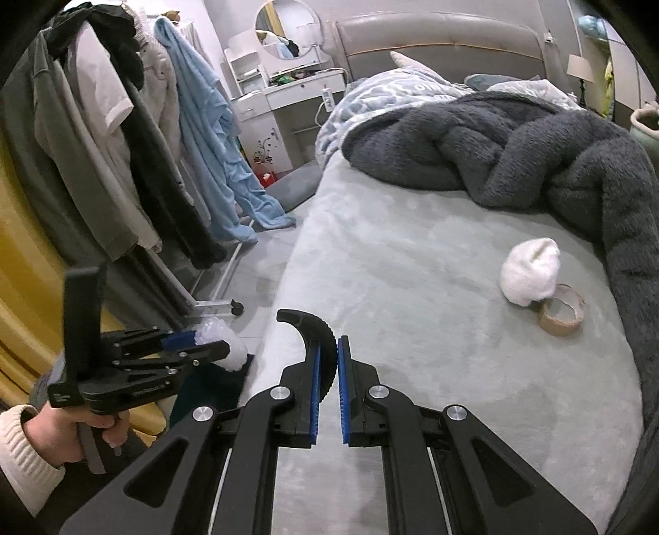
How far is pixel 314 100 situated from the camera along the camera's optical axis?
1.354 meters

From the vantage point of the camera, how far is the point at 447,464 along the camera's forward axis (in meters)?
0.051

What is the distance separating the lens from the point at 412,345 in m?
0.196

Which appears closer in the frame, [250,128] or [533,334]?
[533,334]

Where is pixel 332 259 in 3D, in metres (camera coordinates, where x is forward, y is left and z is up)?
(0.307, -0.005, 0.022)

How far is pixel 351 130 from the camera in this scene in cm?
42.0

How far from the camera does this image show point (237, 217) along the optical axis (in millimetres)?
1153

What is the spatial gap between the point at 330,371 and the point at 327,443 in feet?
0.288

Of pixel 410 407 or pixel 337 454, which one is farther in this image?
pixel 337 454

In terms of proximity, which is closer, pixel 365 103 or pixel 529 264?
pixel 529 264

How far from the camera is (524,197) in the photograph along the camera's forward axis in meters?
0.249

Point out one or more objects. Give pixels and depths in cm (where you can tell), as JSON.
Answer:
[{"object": "blue patterned quilt", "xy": [391, 91], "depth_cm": 69.4}, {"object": "clothes rack", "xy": [124, 144]}, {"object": "white crumpled tissue ball", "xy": [529, 272], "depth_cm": 15.9}, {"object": "brown tape roll", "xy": [562, 311]}, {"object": "grey-green bedsheet", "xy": [412, 268], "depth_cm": 25.4}, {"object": "plastic wrap", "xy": [234, 350], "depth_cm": 22.0}]

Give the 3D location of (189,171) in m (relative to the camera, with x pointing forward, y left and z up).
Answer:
(0.923, 0.615, 0.466)

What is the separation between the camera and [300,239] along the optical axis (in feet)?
1.250

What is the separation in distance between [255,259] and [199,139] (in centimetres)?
60.7

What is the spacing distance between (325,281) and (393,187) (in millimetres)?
215

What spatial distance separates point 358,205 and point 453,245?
16.5 cm

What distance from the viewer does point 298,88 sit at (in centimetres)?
119.3
